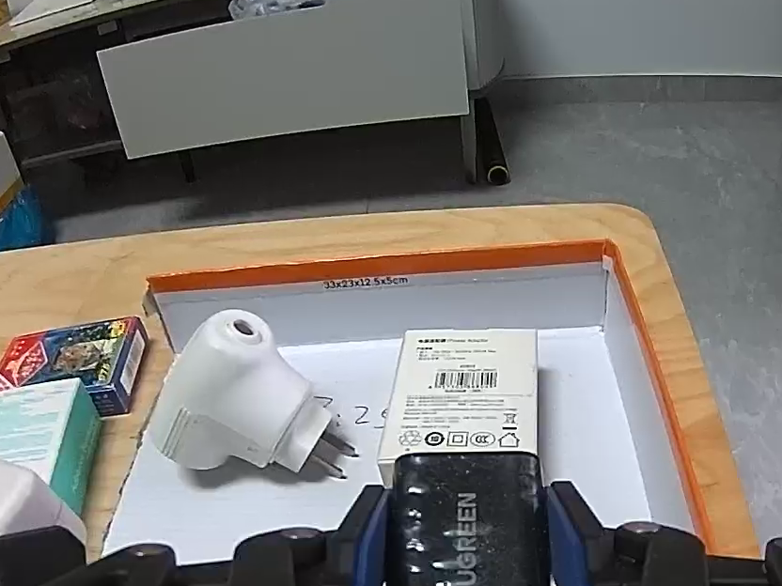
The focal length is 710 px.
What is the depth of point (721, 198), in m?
1.23
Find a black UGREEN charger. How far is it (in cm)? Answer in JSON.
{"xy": [466, 548], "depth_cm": 12.7}
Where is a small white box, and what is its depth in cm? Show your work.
Position in the image: (464, 393)
Opposite edges: (388, 406), (538, 404)
Span in the image = sqrt((538 - 388)**2 + (406 - 404)**2) = 150 px
Physical span ~ 5.9 cm
Depth = focal length * physical span / span in the image = 710 * 5.9 / 150 = 27.9 cm
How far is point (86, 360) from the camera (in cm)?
33.2
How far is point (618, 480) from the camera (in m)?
0.27
